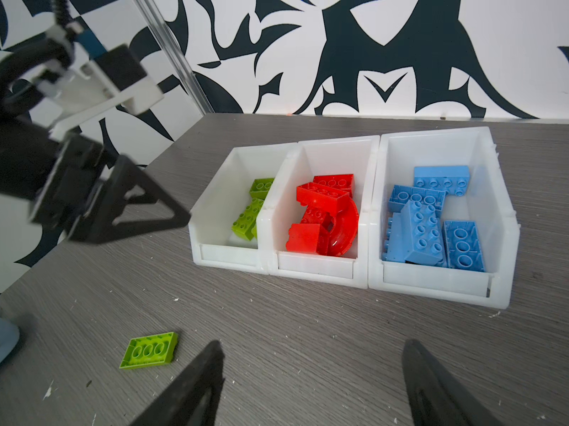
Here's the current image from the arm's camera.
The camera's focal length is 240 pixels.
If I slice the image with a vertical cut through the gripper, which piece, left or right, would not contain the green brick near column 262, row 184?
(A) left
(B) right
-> B
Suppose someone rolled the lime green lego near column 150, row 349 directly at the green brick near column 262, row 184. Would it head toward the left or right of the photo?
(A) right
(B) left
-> A
